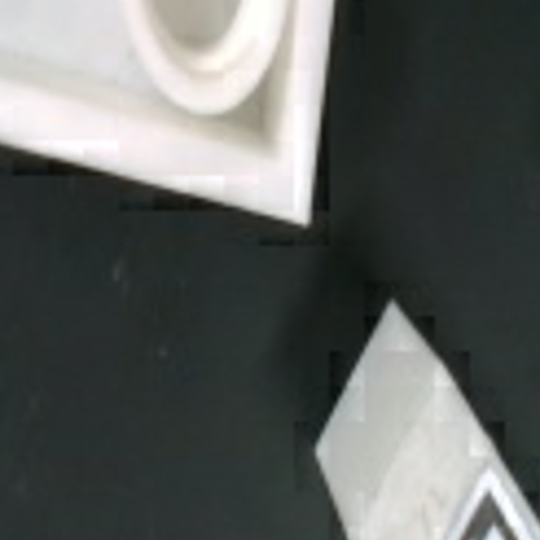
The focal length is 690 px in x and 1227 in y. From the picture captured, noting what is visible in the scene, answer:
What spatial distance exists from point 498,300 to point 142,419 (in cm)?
9.5

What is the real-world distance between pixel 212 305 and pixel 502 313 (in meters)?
0.078

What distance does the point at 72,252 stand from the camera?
0.530ft

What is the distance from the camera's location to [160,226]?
165 mm

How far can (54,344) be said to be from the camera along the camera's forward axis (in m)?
0.164

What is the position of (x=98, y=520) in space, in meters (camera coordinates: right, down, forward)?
(-0.043, 0.035, 0.171)

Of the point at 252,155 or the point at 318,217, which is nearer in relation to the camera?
the point at 252,155

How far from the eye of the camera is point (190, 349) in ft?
0.558

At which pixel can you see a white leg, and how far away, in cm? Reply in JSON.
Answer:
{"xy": [428, 493], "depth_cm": 15.3}

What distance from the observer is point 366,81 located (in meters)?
0.170

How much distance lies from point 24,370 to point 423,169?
10.1 centimetres

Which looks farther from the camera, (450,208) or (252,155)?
(450,208)

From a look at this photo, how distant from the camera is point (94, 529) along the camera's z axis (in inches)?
6.75

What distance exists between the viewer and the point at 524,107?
17.9 cm

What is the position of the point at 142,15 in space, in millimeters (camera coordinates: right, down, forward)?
(-23, -26, 129)

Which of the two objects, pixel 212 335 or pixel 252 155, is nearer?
pixel 252 155

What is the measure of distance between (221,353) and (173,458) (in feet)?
0.064

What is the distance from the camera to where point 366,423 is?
0.164m
